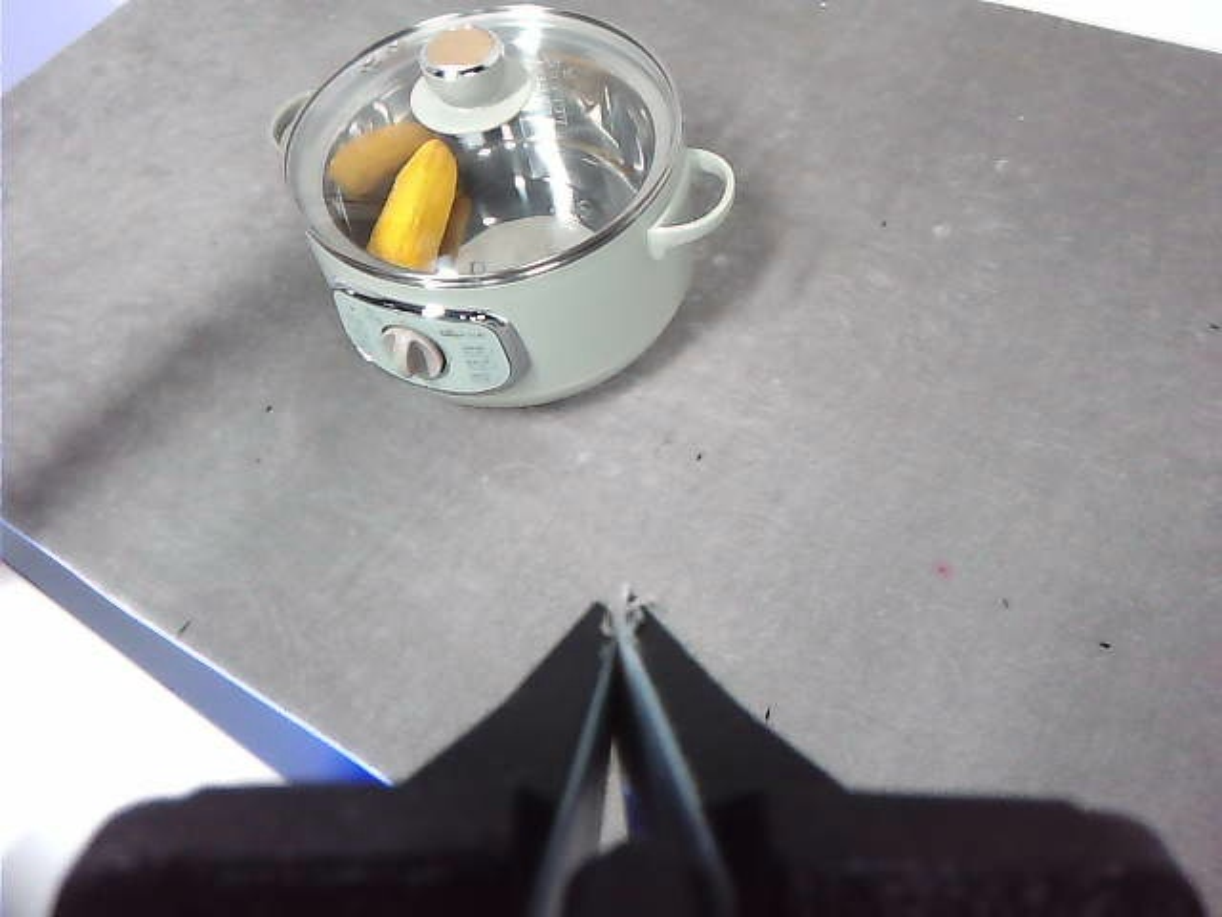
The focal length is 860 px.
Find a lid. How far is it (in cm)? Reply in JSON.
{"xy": [554, 117], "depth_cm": 57.3}
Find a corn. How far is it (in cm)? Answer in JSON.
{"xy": [417, 205], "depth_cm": 55.8}
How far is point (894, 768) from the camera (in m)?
0.444
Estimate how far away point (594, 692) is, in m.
0.098
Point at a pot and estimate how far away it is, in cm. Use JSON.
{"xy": [575, 316], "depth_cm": 49.1}
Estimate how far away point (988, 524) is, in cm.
50.7
